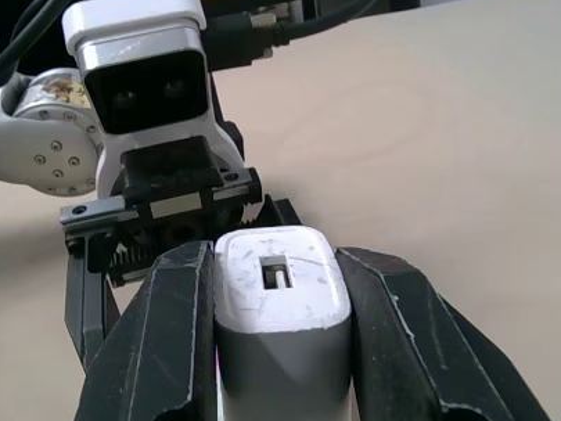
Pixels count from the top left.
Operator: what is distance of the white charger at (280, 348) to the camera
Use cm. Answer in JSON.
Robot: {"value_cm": 8.1}
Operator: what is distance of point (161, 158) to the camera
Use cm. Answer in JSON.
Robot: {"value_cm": 20.2}
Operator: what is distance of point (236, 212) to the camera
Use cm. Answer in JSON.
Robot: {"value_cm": 21.3}
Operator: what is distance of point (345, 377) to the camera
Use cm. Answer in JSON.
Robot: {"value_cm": 8.9}
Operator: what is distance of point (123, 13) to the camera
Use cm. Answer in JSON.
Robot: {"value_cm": 17.2}
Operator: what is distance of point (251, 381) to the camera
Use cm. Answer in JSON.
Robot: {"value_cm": 8.5}
